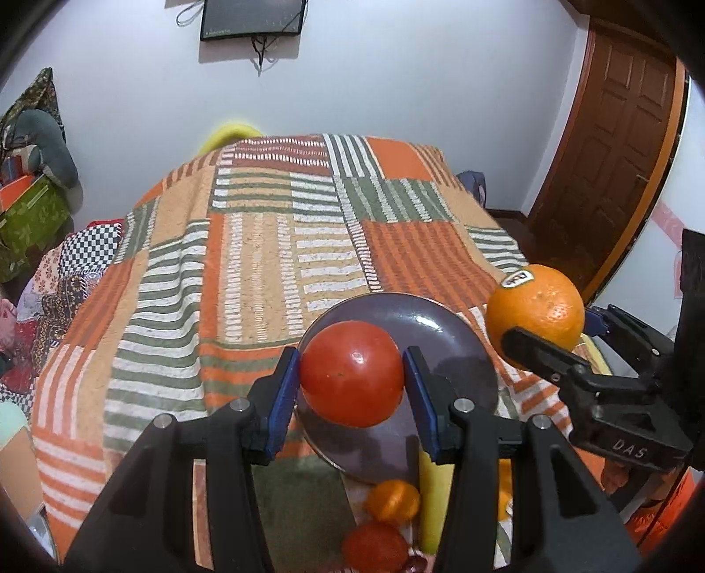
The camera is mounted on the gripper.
How far away from the viewer does the red tomato at pixel (351, 381) sit, in m? -> About 0.097 m.
Given the patchwork quilt at pixel (272, 246) and the small mandarin at pixel (392, 501), return the one closer to the camera. -> The small mandarin.
How far from the small mandarin at pixel (392, 501) is the patchwork quilt at pixel (272, 246), in m? -> About 0.301 m.
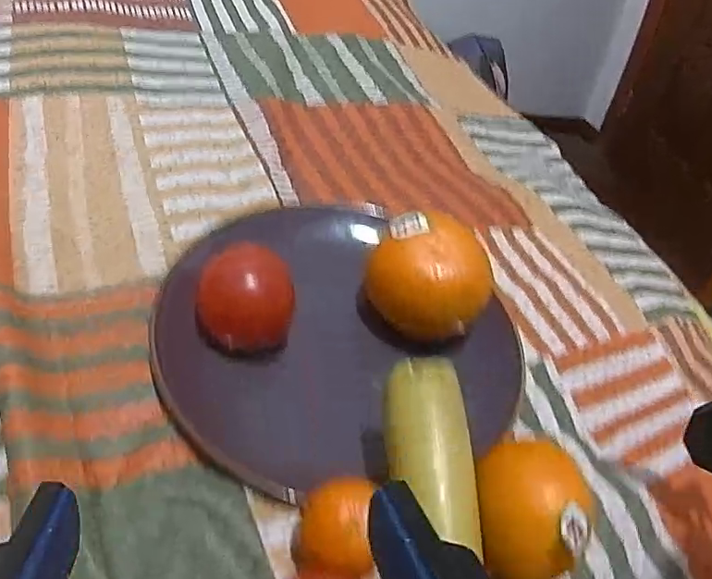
How far away from the viewer does the long yellow-green fruit at pixel (434, 454) sit, in m? -> About 0.205 m.
Given the dark purple plate at pixel (290, 417) and the point at (530, 207), return the one closer to the camera. -> The dark purple plate at pixel (290, 417).
How far from the point at (270, 10) is the stickered orange at pixel (429, 278), in m? -> About 0.421 m.
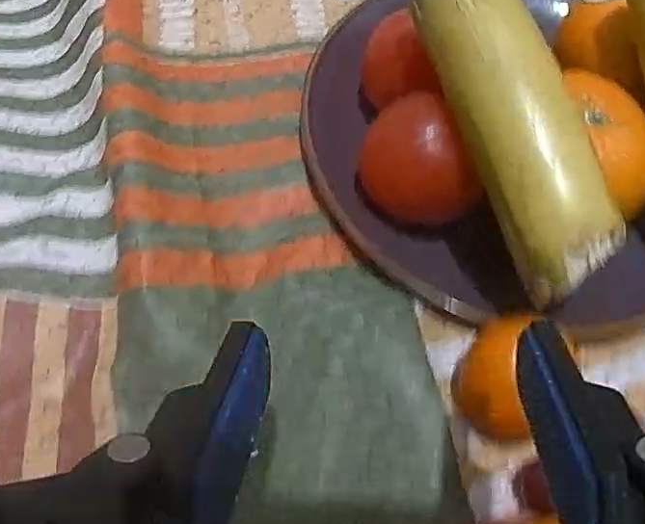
How far away from the viewer does the tomatoes at pixel (419, 157) sit, in m? -> About 0.188 m.
Given the point at (219, 114) and the point at (10, 322), return the one closer to the camera. -> The point at (10, 322).
How far from the tomatoes at pixel (419, 157) is the plate at pixel (333, 181), in m? -> About 0.036 m.
